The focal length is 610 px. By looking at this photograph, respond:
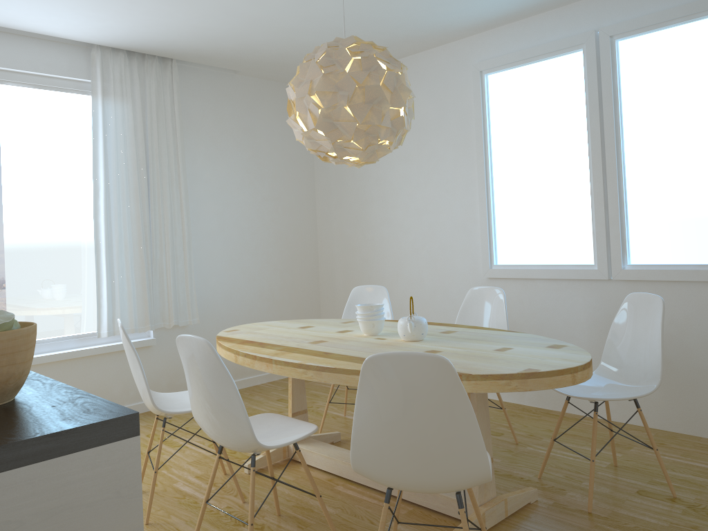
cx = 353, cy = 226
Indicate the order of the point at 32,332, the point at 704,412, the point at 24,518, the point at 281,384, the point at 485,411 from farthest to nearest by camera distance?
1. the point at 281,384
2. the point at 704,412
3. the point at 485,411
4. the point at 32,332
5. the point at 24,518

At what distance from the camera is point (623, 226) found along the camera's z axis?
3.77 m

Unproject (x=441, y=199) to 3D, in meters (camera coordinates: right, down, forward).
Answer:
(0.69, -0.22, 4.81)

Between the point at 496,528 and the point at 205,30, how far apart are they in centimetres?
348

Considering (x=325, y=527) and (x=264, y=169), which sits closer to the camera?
(x=325, y=527)

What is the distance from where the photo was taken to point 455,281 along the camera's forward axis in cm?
473

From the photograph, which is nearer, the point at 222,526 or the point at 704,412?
the point at 222,526

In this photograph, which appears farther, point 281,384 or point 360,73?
point 281,384

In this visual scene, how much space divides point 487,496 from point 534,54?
2.87 m

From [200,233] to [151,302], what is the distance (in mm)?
725

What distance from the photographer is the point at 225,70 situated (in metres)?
5.23

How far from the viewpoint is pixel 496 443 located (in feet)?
11.7

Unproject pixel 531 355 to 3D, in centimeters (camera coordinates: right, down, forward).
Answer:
(71, 52, 246)

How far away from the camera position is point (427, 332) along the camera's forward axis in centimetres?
318

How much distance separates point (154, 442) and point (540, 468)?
234 centimetres

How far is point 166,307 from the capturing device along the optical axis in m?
4.65

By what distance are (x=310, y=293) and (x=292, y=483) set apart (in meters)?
2.75

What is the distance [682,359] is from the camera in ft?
11.7

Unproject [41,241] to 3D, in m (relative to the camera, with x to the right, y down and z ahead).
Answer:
(-2.17, 0.10, 4.24)

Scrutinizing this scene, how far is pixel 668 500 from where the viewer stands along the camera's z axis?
272 centimetres

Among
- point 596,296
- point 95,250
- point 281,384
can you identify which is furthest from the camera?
point 281,384

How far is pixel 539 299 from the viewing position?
422 cm

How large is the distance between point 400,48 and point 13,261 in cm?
319
